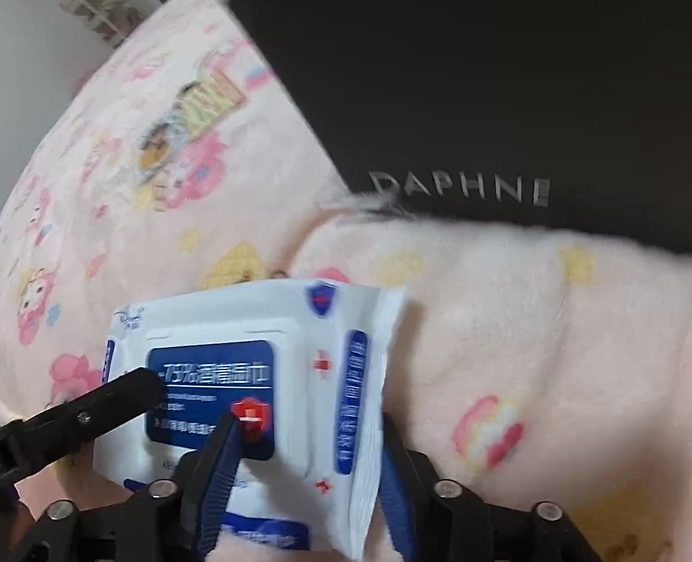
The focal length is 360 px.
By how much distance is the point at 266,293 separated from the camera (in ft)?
0.424

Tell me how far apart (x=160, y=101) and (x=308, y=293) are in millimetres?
343

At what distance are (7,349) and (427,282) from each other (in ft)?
1.273

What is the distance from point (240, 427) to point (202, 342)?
0.143 ft

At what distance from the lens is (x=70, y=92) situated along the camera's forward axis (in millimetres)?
1522

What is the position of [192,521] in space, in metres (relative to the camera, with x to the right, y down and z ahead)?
(-0.033, 0.052, 0.059)

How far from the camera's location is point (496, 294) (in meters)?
0.116

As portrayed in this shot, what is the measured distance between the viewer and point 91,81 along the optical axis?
0.703m

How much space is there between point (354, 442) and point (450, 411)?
32 mm

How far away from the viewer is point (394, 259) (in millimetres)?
138

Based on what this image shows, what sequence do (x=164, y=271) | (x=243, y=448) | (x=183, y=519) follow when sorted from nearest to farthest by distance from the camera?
(x=183, y=519) → (x=243, y=448) → (x=164, y=271)

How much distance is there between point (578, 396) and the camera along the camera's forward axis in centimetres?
8.8

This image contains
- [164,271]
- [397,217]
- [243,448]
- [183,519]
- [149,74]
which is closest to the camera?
[183,519]

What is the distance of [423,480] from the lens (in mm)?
79

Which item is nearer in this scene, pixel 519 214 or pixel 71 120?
pixel 519 214

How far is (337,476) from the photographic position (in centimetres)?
10.2

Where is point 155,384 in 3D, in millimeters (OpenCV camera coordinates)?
(-81, 43, 133)

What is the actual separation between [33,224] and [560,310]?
55.8cm

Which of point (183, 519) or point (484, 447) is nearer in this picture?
point (183, 519)

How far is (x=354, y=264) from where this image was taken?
143mm

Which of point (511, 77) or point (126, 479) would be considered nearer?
point (511, 77)

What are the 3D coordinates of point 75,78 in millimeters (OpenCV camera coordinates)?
(-1651, -1416, 1523)

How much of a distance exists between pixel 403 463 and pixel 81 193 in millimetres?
396
